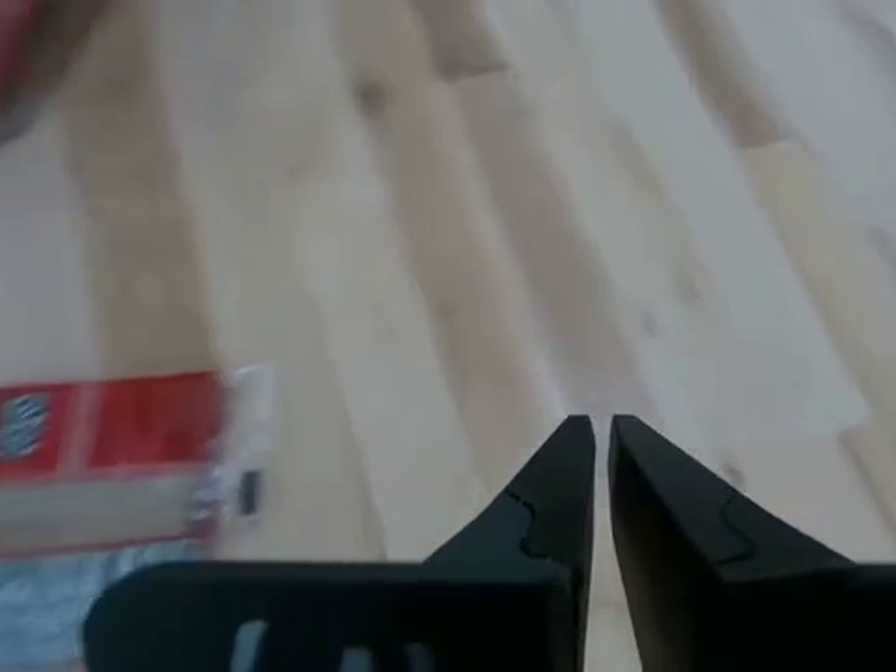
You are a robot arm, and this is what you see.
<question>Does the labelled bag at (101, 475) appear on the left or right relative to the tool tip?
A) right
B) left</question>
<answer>B) left</answer>
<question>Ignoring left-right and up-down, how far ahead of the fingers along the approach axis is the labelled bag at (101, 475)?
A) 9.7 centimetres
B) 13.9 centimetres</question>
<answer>A) 9.7 centimetres</answer>
